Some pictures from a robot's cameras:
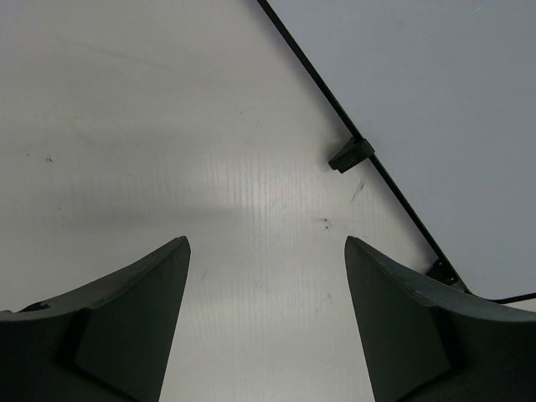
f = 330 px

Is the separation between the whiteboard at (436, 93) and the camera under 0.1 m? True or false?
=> false
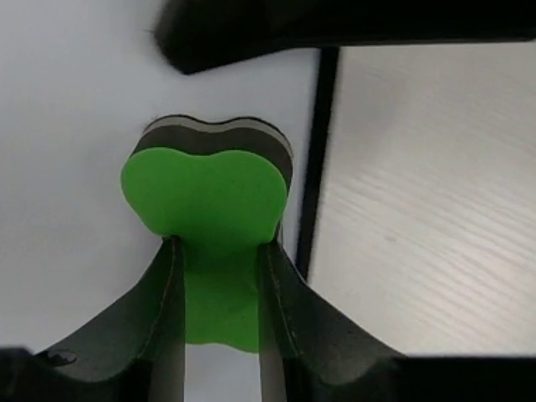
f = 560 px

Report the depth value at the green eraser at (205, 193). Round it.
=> 0.13 m.
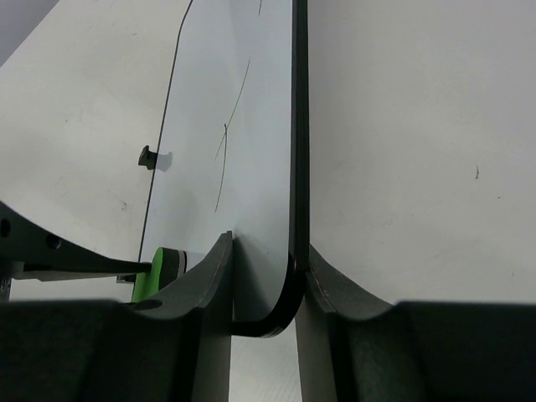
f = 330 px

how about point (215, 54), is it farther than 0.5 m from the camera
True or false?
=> false
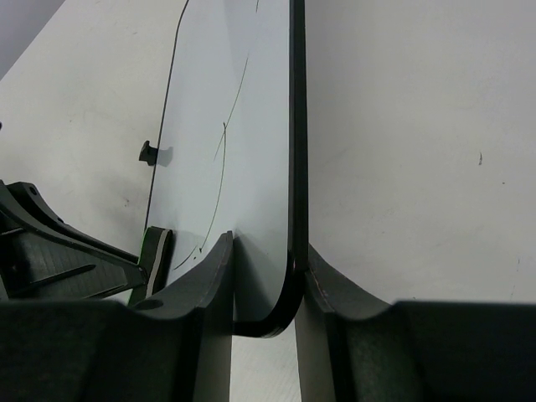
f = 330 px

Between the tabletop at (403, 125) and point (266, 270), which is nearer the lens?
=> It's point (266, 270).
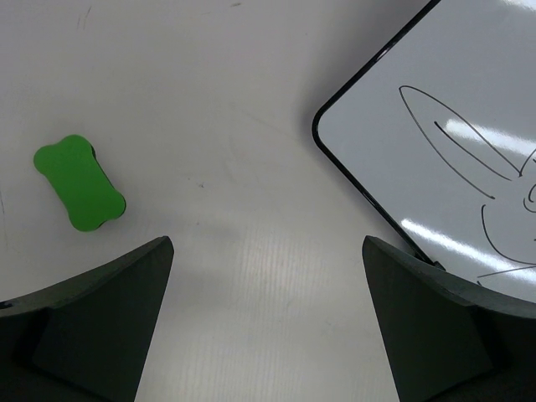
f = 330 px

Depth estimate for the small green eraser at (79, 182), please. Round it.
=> I'd estimate 0.25 m.
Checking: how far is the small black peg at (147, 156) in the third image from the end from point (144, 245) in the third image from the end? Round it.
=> Roughly 0.11 m.
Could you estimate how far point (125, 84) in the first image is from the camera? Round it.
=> Close to 0.23 m.
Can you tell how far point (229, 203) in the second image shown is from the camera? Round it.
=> About 0.13 m from the camera.
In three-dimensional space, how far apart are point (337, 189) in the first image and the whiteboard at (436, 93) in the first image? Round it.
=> My estimate is 0.10 m.
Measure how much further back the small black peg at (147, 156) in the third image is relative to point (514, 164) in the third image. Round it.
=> 0.10 m more distance.
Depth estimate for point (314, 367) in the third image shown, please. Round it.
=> That's 0.07 m.
